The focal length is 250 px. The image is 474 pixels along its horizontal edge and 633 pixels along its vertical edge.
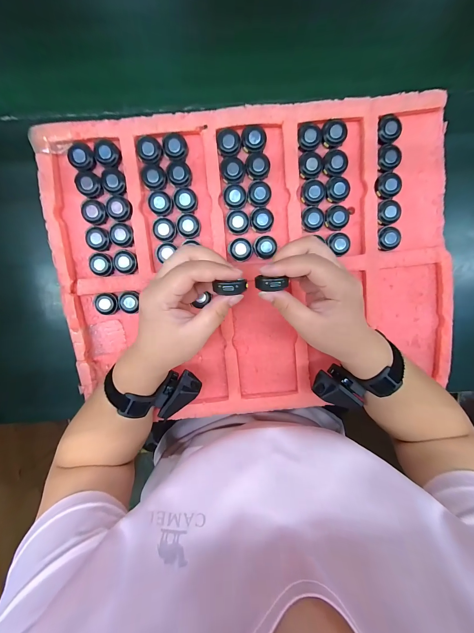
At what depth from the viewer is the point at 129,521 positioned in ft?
0.697

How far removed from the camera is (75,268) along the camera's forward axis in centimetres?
33.0

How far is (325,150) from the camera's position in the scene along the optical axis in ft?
1.017

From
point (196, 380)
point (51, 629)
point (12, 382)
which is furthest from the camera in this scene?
point (12, 382)

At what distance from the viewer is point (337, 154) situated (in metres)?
0.307

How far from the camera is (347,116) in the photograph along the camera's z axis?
29.9 cm

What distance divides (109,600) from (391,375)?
11.55 inches

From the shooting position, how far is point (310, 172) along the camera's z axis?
0.308 metres

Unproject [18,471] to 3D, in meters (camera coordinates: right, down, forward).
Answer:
(-0.437, 0.310, 0.504)

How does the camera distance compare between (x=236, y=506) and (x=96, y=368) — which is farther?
(x=96, y=368)

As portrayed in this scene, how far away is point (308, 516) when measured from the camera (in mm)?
227

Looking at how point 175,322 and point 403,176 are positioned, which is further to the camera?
point 403,176

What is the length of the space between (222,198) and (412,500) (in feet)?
1.204

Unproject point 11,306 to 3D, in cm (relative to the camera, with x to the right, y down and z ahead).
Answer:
(-36.3, -1.7, 40.4)

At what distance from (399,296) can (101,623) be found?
1.373ft

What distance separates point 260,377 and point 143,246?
0.234 metres

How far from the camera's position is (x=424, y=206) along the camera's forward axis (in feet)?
1.065

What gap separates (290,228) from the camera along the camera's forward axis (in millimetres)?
320

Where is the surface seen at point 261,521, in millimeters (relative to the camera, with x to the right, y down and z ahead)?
(22, 182, 223)

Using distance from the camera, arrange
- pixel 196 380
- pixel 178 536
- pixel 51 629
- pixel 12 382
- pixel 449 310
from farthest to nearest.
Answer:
pixel 12 382 > pixel 449 310 > pixel 196 380 > pixel 178 536 > pixel 51 629

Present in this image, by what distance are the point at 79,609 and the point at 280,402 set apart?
257 mm

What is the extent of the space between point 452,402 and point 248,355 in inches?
10.07
